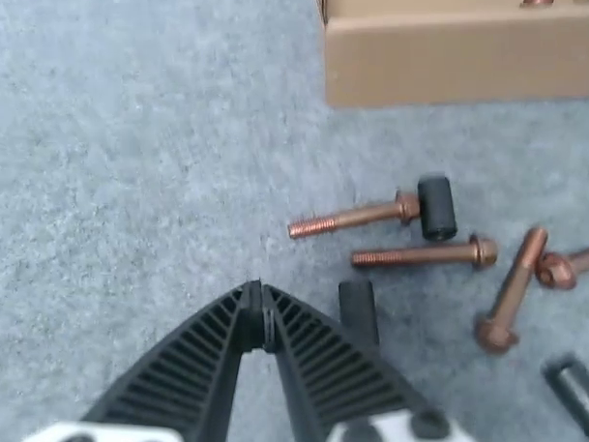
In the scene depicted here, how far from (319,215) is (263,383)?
3.13 inches

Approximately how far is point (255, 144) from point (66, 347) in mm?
126

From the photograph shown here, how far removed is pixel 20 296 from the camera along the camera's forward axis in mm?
195

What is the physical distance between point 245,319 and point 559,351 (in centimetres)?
16.3

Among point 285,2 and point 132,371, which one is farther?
point 285,2

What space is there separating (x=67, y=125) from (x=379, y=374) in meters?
0.20

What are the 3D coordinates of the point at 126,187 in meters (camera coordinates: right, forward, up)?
(-0.082, 0.211, 0.016)

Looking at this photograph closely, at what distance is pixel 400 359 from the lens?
0.20 m

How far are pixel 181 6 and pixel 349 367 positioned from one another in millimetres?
214

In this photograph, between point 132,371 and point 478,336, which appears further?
point 478,336

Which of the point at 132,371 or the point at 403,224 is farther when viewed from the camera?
the point at 403,224

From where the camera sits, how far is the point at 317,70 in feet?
0.75

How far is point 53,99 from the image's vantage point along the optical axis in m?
0.21

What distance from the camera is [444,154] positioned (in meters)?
0.22

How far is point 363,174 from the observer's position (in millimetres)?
217

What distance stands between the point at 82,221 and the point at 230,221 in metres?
0.07

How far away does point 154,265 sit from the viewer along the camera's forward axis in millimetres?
203

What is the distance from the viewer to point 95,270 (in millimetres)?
202

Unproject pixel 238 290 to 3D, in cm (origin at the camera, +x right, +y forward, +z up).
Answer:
(-1.6, 12.3, -2.0)

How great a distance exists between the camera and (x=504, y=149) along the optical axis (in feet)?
0.74

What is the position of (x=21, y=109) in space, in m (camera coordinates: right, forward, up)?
(-0.133, 0.211, 0.054)
